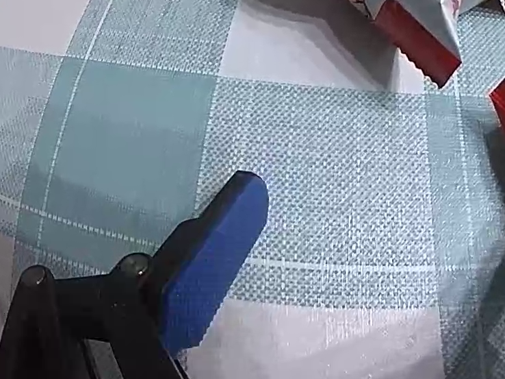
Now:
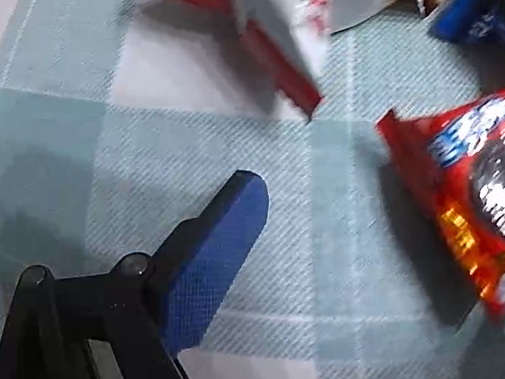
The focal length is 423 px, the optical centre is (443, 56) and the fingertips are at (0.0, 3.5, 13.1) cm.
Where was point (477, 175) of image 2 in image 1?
out of view
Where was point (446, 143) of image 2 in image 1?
out of view
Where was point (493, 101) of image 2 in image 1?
out of view
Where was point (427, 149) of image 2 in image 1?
out of view
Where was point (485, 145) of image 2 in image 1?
out of view
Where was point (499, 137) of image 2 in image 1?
out of view
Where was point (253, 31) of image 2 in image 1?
[390, 11]
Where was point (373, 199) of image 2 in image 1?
[481, 161]
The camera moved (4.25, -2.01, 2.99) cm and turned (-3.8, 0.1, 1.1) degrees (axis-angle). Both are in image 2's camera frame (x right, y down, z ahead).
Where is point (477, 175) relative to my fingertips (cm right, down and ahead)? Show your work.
Match in image 1: out of view, so can't triangulate
Estimated depth ≈ 12.9 cm
Right of the camera ≈ 1.1 cm
Down from the camera ≈ 3.8 cm
Offset = (right, down, depth) - fingertips = (1.1, 3.8, 12.9) - (0.0, 3.5, 13.1) = (1.1, 0.3, -0.2) cm
Between the fingers? yes
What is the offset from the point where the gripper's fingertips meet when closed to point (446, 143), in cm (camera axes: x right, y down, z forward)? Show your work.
Match in image 1: out of view, so can't triangulate
Estimated depth ≈ 13.3 cm
Right of the camera = (x - centre x) * depth / focal length = (446 - 443) * 13.3 / 423 = 0.1 cm
Down from the camera = (y - centre y) * depth / focal length = (143 - 56) * 13.3 / 423 = 2.7 cm
Offset = (right, down, depth) - fingertips = (0.1, 2.7, 13.3) - (0.0, 3.5, 13.1) = (0.1, -0.8, 0.2) cm
Between the fingers? yes
